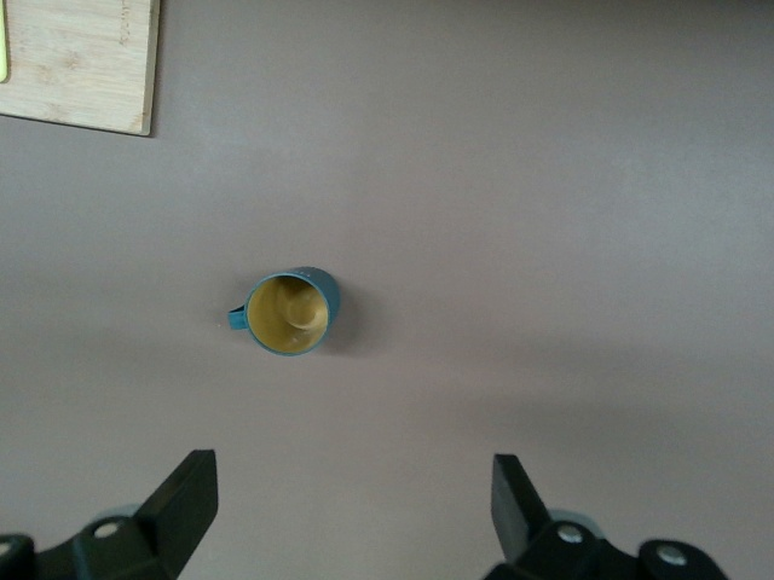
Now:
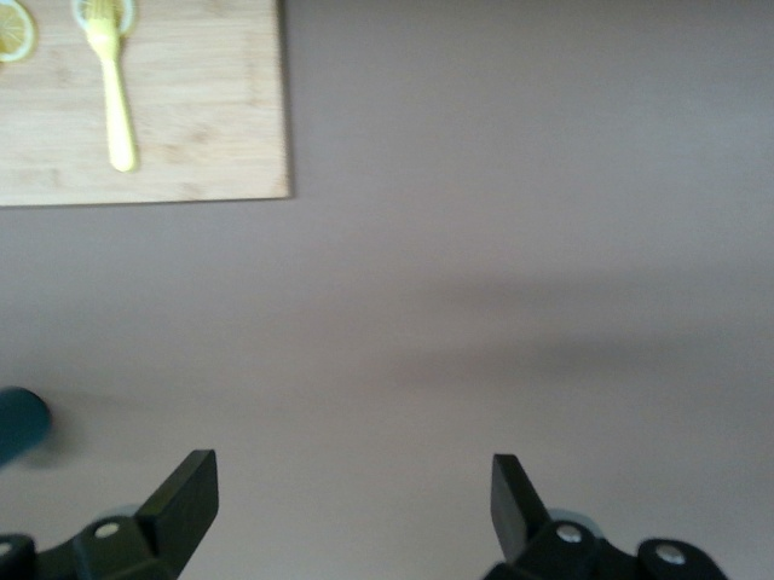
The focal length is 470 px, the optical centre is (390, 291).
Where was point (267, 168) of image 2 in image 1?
[128, 104]
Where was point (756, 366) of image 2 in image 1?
[550, 371]
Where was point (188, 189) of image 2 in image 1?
[53, 109]
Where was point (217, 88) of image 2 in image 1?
[92, 22]
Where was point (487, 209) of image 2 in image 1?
[323, 179]
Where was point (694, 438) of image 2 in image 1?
[487, 429]
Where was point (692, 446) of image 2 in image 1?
[484, 437]
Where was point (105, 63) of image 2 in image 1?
out of view
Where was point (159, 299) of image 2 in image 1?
[14, 207]
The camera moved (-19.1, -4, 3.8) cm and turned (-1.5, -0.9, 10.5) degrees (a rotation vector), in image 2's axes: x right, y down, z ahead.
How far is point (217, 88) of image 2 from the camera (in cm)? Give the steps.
Same point in image 1: (92, 22)
Lens distortion: small
Without the rotation = (92, 22) rotated by (1.5, 0.9, -10.5) degrees = (53, 67)
Disparity in x = 53 - 217 = -164 px
Pixels from centre = 53 - 390 = -337 px
Depth = (focal length × move right - pixels from centre × move ahead) / disparity = (470 × (-19.1) - (-337) × 3.8) / (-164) = (-8977 - (-1280.6)) / (-164) = -7696.4 / (-164) = 46.9 cm
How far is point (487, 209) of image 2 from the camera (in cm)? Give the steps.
Same point in image 1: (323, 179)
Lens distortion: small
Without the rotation = (323, 179) rotated by (1.5, 0.9, -10.5) degrees = (310, 180)
Disparity in x = 310 - 487 = -177 px
Pixels from centre = 310 - 390 = -80 px
Depth = (focal length × move right - pixels from centre × move ahead) / disparity = (470 × (-19.1) - (-80) × 3.8) / (-177) = (-8977 - (-304)) / (-177) = -8673 / (-177) = 49.0 cm
